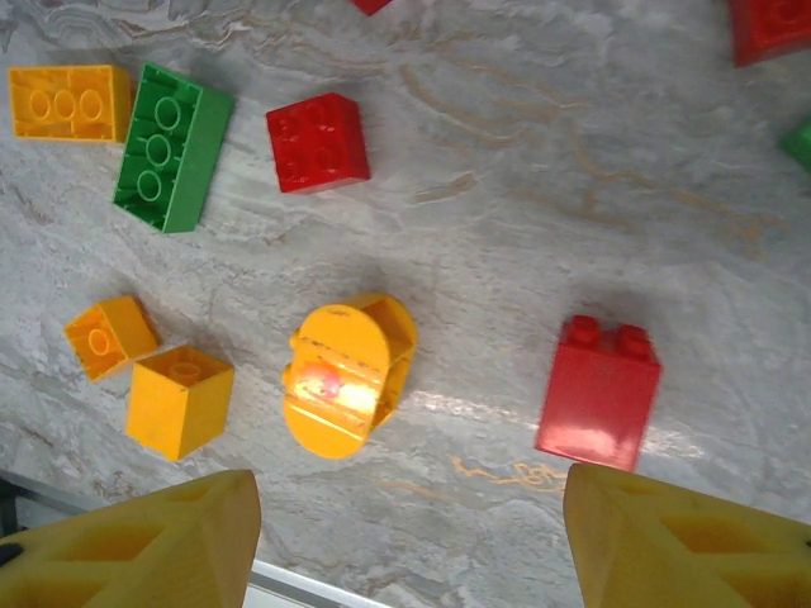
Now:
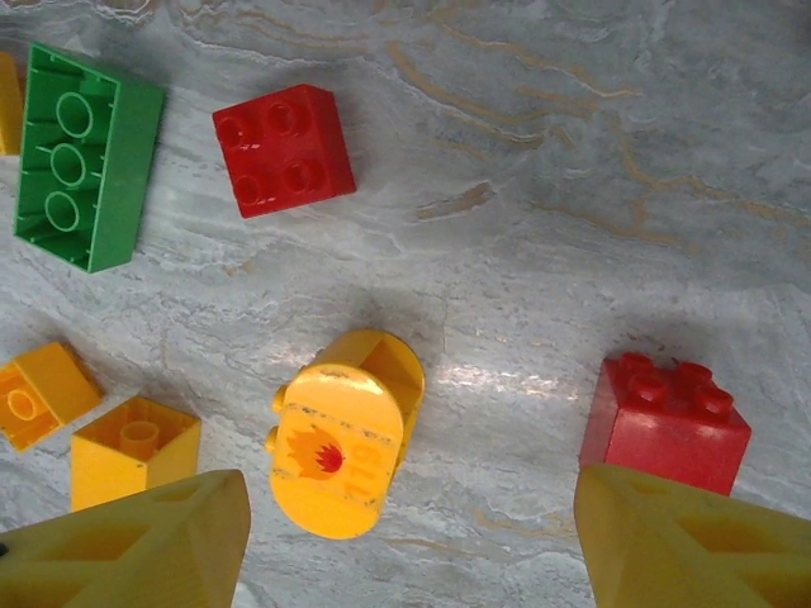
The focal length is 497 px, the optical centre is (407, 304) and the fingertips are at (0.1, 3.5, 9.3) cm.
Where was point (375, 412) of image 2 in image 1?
[368, 345]
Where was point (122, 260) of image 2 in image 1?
[188, 228]
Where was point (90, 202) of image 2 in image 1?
[170, 179]
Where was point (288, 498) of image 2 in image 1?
[296, 422]
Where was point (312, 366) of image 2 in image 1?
[322, 307]
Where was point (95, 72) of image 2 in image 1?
[186, 82]
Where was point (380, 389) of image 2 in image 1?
[373, 326]
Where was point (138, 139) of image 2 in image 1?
[210, 134]
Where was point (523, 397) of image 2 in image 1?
[496, 354]
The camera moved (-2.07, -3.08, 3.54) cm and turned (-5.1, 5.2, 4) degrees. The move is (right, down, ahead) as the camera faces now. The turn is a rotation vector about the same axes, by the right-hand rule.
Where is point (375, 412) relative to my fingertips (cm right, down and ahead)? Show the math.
In image 1: (368, 345)
Lens distortion: small
Without the rotation = (368, 345) rotated by (5.1, -5.2, -4) degrees = (324, 305)
Disparity in y = 305 - 412 = -107 px
Pixels from centre = 305 - 304 = 1 px
Depth = (focal length × move down - pixels from centre × move ahead) / disparity = (497 × (-3.08) - 1 × 3.54) / (-107) = (-1530.76 - 3.54) / (-107) = -1534.3 / (-107) = 14.3 cm
Right of the camera = (x - centre x) × depth / focal length = (375 - 407) × 14.3 / 497 = -0.9 cm
Down from the camera = (y - centre y) × depth / focal length = (412 - 304) × 14.3 / 497 = 3.1 cm
From the fingertips = (right, down, depth) - fingertips = (-0.9, 3.1, 14.3) - (0.1, 3.5, 9.3) = (-1.0, -0.4, 5.0) cm
Between the fingers? no
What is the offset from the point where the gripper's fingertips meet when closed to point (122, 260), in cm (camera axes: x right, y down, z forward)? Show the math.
In image 1: (188, 228)
Lens distortion: small
Without the rotation = (188, 228) rotated by (5.1, -5.2, -4) degrees = (121, 196)
Disparity in y = 196 - 260 = -64 px
Pixels from centre = 196 - 304 = -108 px
Depth = (focal length × move down - pixels from centre × move ahead) / disparity = (497 × (-3.08) - (-108) × 3.54) / (-64) = (-1530.76 - (-382.32)) / (-64) = -1148.44 / (-64) = 17.9 cm
Right of the camera = (x - centre x) × depth / focal length = (122 - 407) × 17.9 / 497 = -10.3 cm
Down from the camera = (y - centre y) × depth / focal length = (260 - 304) × 17.9 / 497 = -1.6 cm
From the fingertips = (right, down, depth) - fingertips = (-10.3, -1.6, 17.9) - (0.1, 3.5, 9.3) = (-10.4, -5.1, 8.6) cm
Between the fingers? no
